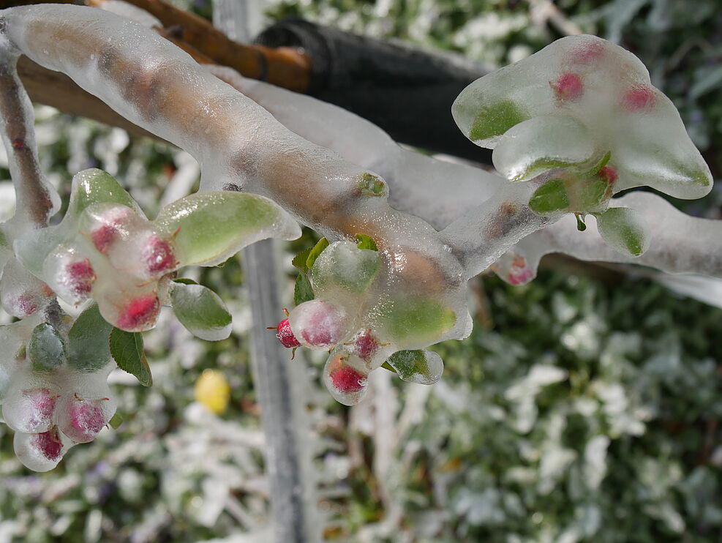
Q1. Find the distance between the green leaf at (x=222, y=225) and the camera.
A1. Roughly 27.5 centimeters from the viewpoint.

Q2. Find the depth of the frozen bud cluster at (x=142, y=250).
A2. 26.9 centimeters, roughly.

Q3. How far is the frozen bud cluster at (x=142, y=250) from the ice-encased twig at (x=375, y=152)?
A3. Looks like 13.7 centimeters.

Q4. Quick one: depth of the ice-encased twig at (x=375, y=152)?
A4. Approximately 38.6 centimeters.

